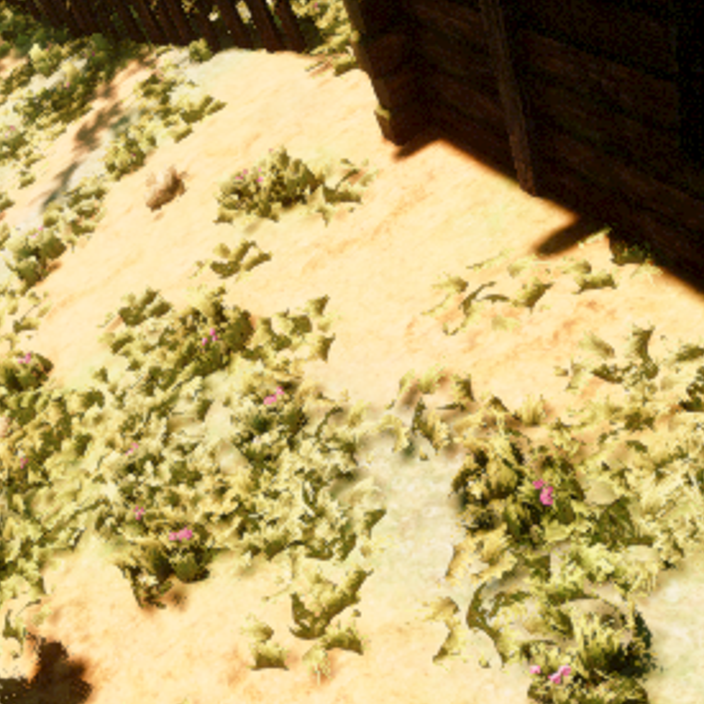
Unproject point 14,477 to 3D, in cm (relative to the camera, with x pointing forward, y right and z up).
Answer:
(687, -303, -111)

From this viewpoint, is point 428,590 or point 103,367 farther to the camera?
point 103,367

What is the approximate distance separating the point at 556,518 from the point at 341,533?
4.37ft

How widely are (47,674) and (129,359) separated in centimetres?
307

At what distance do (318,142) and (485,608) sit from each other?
18.1 feet

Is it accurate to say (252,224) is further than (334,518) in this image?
Yes

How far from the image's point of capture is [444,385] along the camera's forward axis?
6.15m

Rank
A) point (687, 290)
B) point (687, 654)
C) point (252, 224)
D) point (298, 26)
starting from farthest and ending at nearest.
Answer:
1. point (298, 26)
2. point (252, 224)
3. point (687, 290)
4. point (687, 654)

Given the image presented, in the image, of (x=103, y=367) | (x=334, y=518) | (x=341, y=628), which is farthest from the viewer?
(x=103, y=367)

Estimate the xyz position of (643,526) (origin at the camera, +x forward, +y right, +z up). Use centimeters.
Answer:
(493, 157, -100)

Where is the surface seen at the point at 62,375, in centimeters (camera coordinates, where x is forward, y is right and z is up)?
(779, -287, -22)

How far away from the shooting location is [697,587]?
4.67 metres

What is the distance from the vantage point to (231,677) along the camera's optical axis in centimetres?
503

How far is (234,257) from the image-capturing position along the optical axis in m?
8.01

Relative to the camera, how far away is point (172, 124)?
10386 millimetres

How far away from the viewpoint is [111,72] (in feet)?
40.0

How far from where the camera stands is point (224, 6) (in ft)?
34.7

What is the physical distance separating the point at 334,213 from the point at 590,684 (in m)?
4.78

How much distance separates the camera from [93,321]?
822cm

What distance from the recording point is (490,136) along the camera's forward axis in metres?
7.48

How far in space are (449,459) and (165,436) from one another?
2345mm

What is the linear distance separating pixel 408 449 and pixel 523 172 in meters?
2.54

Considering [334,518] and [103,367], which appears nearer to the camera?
[334,518]
